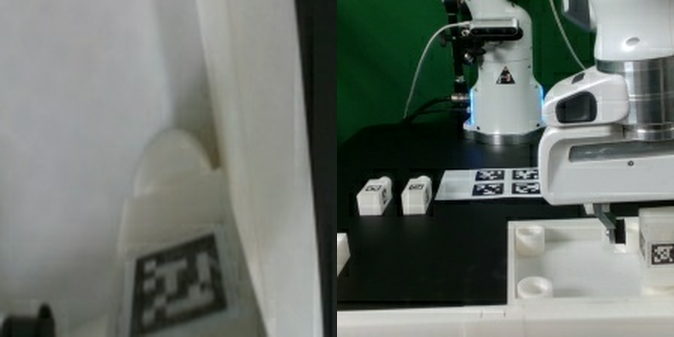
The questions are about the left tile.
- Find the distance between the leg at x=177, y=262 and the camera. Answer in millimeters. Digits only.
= 89
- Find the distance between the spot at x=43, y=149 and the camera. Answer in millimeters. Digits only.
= 140
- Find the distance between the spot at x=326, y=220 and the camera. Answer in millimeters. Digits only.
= 157
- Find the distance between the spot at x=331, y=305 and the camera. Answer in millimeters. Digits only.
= 164
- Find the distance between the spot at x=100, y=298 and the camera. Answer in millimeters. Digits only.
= 150
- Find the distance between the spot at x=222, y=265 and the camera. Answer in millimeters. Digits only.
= 85
